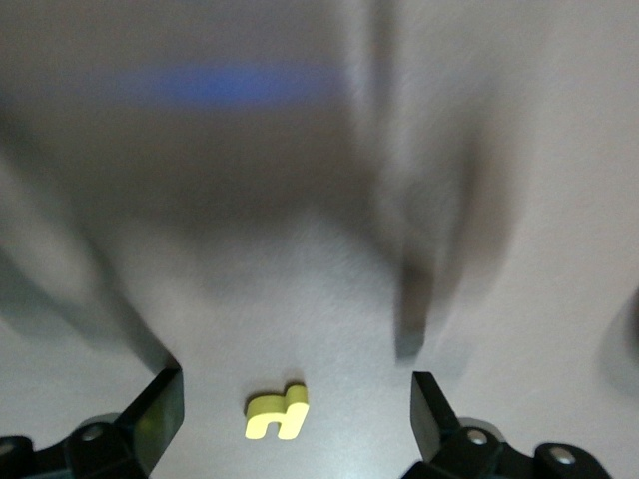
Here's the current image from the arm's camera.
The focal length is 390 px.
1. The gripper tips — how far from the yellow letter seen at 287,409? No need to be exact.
approx 1 centimeter
